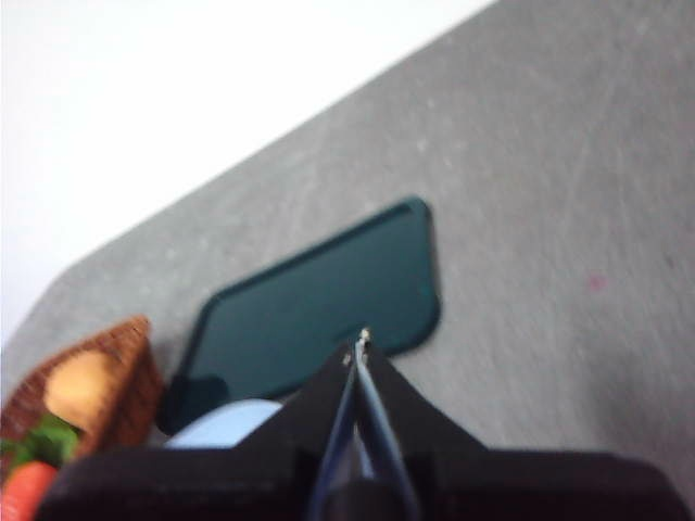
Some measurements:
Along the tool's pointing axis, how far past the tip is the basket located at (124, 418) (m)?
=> 0.213 m
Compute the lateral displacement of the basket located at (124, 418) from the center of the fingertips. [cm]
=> 18.3 cm left
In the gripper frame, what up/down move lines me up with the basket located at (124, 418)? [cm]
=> 18.6 cm down
